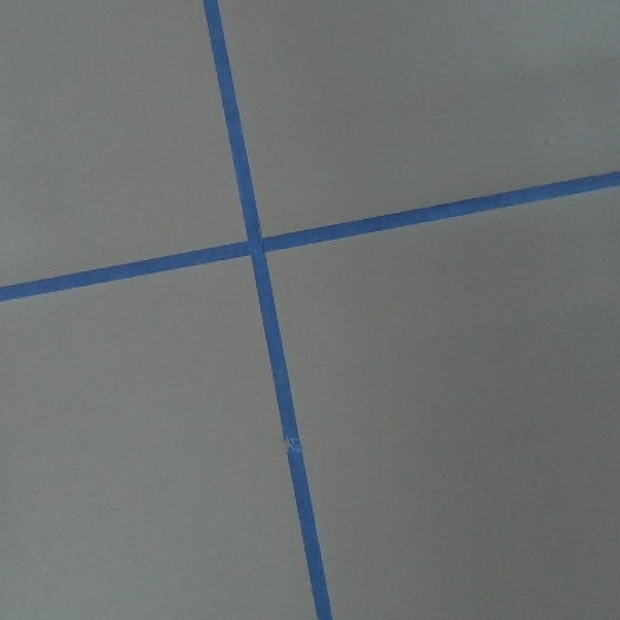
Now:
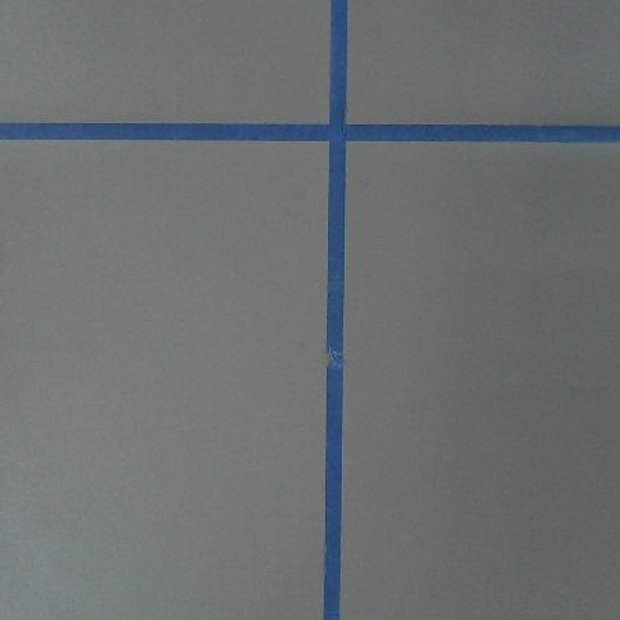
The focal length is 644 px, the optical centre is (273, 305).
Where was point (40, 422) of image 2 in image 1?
[40, 553]
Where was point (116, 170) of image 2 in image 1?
[72, 315]
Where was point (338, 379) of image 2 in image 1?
[300, 463]
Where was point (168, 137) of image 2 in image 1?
[111, 278]
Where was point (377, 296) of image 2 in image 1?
[319, 382]
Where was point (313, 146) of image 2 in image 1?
[237, 261]
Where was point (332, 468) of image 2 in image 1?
[311, 546]
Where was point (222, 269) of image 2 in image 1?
[178, 383]
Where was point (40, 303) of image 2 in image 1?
[24, 444]
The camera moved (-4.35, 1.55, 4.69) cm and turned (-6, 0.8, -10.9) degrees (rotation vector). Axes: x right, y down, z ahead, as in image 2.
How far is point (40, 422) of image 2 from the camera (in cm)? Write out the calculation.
In image 1: (40, 553)
Lens distortion: small
Without the rotation = (40, 553) rotated by (6, -0.8, 10.9) degrees = (2, 432)
Parallax in x = 2 − 40 = -38 px
Pixels from centre = 2 − 273 = -271 px
Depth = (focal length × move right − pixels from centre × move ahead) ÷ parallax = (644 × (-4.35) − (-271) × 4.69) ÷ (-38) = (-2801.4 − (-1270.99)) ÷ (-38) = -1530.41 ÷ (-38) = 40.3 cm
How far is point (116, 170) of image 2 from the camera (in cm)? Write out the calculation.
In image 1: (72, 315)
Lens distortion: small
Without the rotation = (72, 315) rotated by (6, -0.8, 10.9) degrees = (69, 208)
Parallax in x = 69 − 116 = -47 px
Pixels from centre = 69 − 273 = -204 px
Depth = (focal length × move right − pixels from centre × move ahead) ÷ parallax = (644 × (-4.35) − (-204) × 4.69) ÷ (-47) = (-2801.4 − (-956.76)) ÷ (-47) = -1844.64 ÷ (-47) = 39.2 cm
